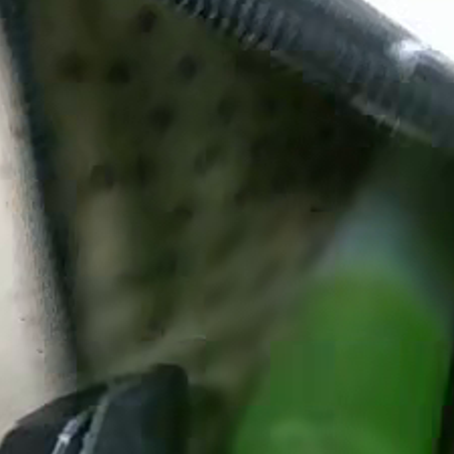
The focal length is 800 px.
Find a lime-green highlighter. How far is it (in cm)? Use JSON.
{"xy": [337, 430], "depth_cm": 9.6}
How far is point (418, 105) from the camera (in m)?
0.066
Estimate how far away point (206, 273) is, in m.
0.112
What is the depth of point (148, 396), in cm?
8.3
